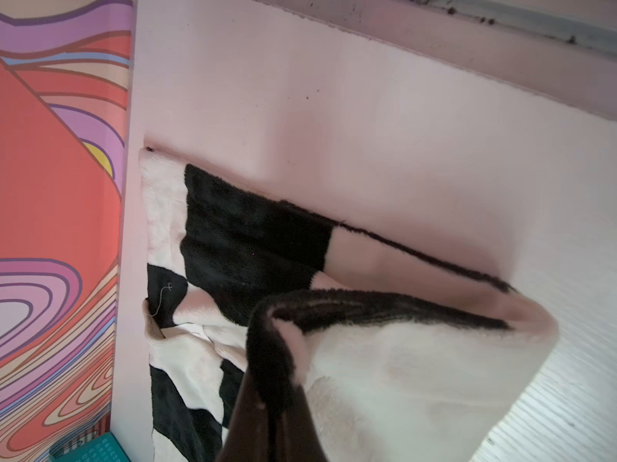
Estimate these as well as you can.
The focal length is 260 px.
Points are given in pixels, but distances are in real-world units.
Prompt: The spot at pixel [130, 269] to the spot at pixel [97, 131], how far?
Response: 17.2cm.

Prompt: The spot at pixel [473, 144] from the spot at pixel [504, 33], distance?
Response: 5.1cm.

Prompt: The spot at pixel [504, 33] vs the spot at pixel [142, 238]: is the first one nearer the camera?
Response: Yes.

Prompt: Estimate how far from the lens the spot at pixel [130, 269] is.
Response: 34.1cm.

